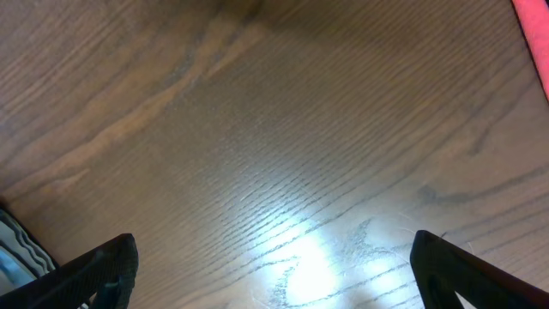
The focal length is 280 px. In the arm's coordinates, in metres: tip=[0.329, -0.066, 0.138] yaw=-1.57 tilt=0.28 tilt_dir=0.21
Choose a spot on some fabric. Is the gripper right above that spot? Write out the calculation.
Fabric: pixel (533, 17)
Where the gripper would land: (283, 167)
Offset right in the picture ≈ 0.183 m
Offset up in the picture ≈ 0.118 m
Picture right, in the arm's axes = (cos(yaw), sin(yaw)) = (cos(-1.57), sin(-1.57)) = (0.001, -1.000)
Picture up, in the arm's axes = (-sin(yaw), cos(yaw)) = (1.000, 0.001)
Move = offset right * picture right + offset up * picture up = 0.183 * (0.001, -1.000) + 0.118 * (1.000, 0.001) = (0.118, -0.183) m
New position = tip + move = (0.329, -0.066) + (0.118, -0.183) = (0.447, -0.249) m
Distance to move = sqrt(0.118^2 + (-0.183)^2) = 0.218 m
Lined up (within 0.02 m)? 0.218 >= 0.02, so no
